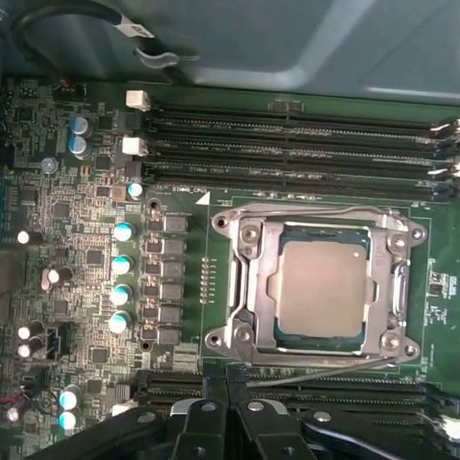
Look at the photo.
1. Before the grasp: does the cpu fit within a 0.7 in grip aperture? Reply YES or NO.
NO
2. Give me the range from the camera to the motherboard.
approximately 7.1 in
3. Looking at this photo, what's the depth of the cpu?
approximately 6.9 in
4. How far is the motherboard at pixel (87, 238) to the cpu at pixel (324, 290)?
approximately 4.5 in
